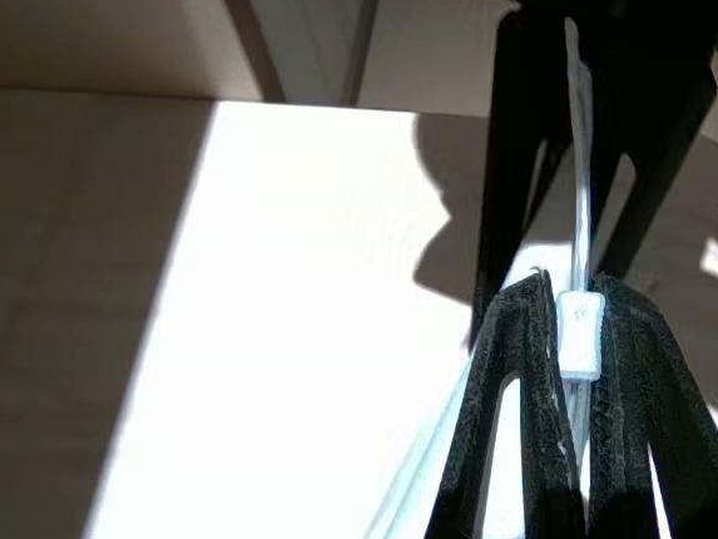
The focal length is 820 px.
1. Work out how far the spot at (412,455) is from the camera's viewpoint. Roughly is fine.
254 millimeters
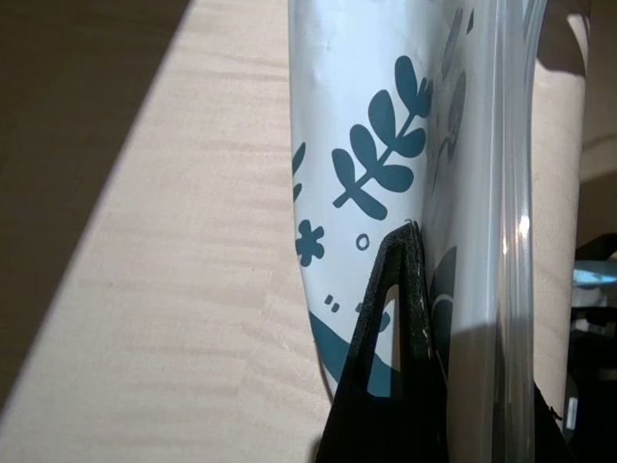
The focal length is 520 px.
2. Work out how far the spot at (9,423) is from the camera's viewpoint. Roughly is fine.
197 millimeters
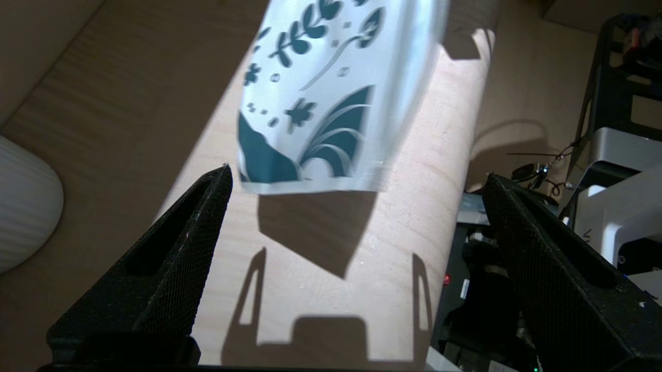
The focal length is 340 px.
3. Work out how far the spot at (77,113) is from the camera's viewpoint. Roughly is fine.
265 millimeters
